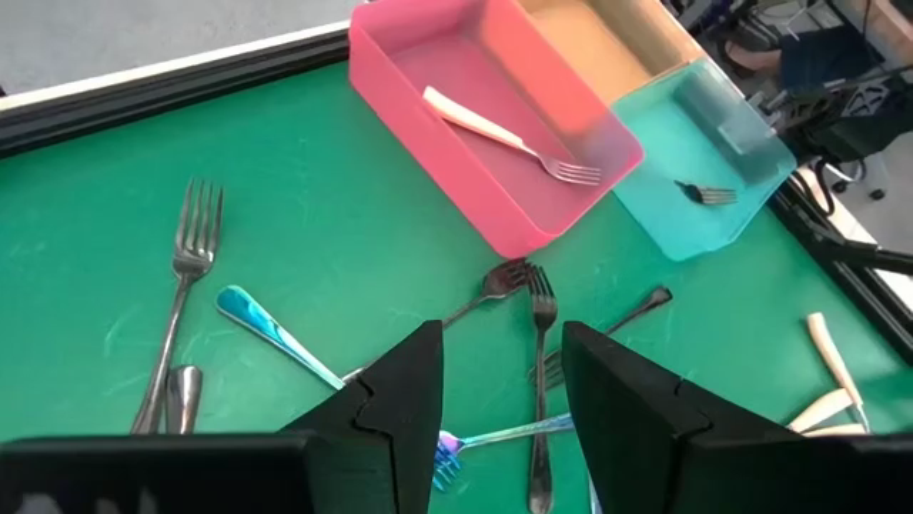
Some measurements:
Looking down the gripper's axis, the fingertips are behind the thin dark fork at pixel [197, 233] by 20.7 cm.
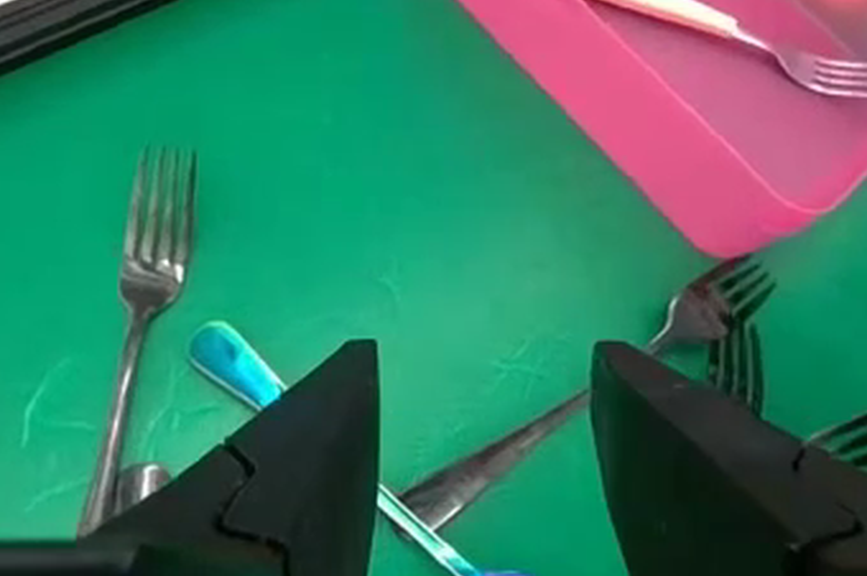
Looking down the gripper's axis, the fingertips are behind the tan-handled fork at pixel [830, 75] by 34.4 cm.
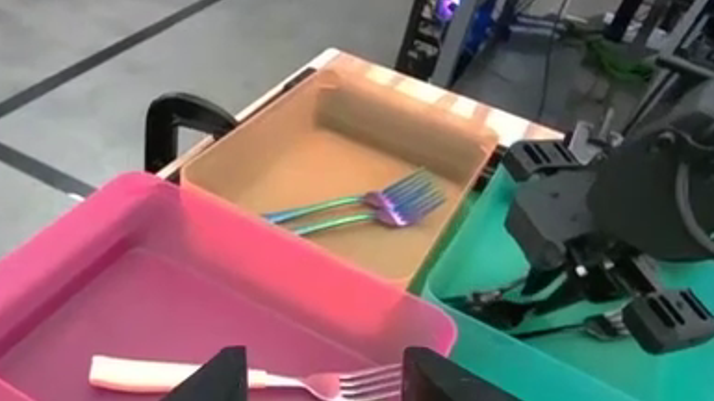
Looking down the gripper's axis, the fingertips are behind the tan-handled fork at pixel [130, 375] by 22.9 cm.
